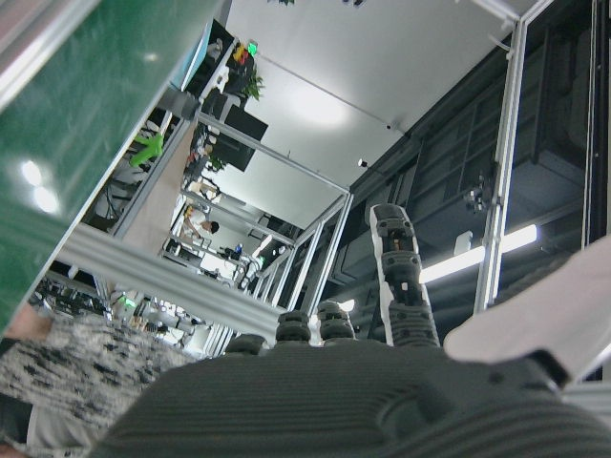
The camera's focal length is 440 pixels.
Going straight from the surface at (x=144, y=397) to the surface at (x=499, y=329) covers 0.086 m.
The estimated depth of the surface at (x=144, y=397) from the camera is 0.108 m.
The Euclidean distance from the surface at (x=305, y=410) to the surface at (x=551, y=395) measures 0.054 m.
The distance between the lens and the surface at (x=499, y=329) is 0.101 m.
